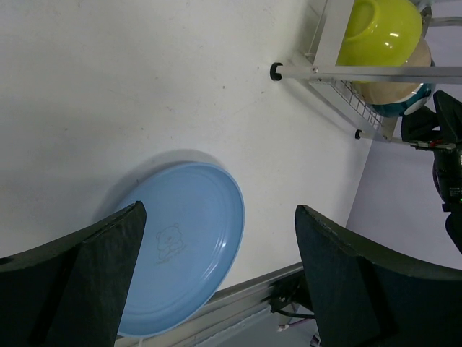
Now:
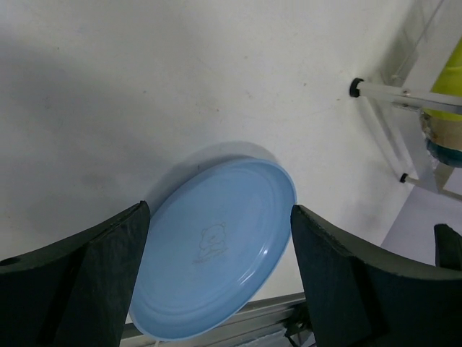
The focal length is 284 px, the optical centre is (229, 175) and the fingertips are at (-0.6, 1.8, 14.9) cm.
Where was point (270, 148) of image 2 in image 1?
[204, 149]
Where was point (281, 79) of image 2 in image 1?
[198, 88]
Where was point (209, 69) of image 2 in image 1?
[123, 96]
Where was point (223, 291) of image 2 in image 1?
[191, 286]
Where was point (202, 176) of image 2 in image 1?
[143, 185]
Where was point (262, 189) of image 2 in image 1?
[206, 189]
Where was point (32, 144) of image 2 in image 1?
out of view
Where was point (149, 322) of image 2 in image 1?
[127, 324]
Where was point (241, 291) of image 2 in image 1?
[208, 283]
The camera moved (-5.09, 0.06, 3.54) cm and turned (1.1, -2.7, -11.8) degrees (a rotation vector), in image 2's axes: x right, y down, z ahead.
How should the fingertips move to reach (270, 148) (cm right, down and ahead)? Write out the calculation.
Match in image 1: (204, 149)
Lens distortion: small
With the camera's turn undone = (204, 149) rotated by (-1.1, 2.7, 11.8) degrees = (223, 151)
Parallax in x = 223 - 270 = -47 px
Pixels from centre = 223 - 229 = -6 px
Depth = (focal length · move right - pixels from centre · move ahead) / parallax = (284 · (-5.09) - (-6) · 3.54) / (-47) = (-1445.56 - (-21.24)) / (-47) = -1424.32 / (-47) = 30.3 cm
Right of the camera = (x - centre x) · depth / focal length = (270 - 229) · 30.3 / 284 = 4.4 cm
Down from the camera = (y - centre y) · depth / focal length = (148 - 175) · 30.3 / 284 = -2.9 cm
From the fingertips = (right, down, depth) - fingertips = (4.4, -2.9, 30.3) - (-0.6, 1.8, 14.9) = (5.0, -4.7, 15.4) cm
Between the fingers? no
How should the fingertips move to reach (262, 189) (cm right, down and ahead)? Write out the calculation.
Match in image 1: (206, 189)
Lens distortion: small
With the camera's turn undone = (206, 189) rotated by (-1.1, 2.7, 11.8) degrees = (216, 191)
Parallax in x = 216 - 262 = -46 px
Pixels from centre = 216 - 229 = -13 px
Depth = (focal length · move right - pixels from centre · move ahead) / parallax = (284 · (-5.09) - (-13) · 3.54) / (-46) = (-1445.56 - (-46.02)) / (-46) = -1399.54 / (-46) = 30.4 cm
Right of the camera = (x - centre x) · depth / focal length = (262 - 229) · 30.4 / 284 = 3.5 cm
Down from the camera = (y - centre y) · depth / focal length = (189 - 175) · 30.4 / 284 = 1.5 cm
From the fingertips = (right, down, depth) - fingertips = (3.5, 1.5, 30.4) - (-0.6, 1.8, 14.9) = (4.1, -0.3, 15.5) cm
Between the fingers? no
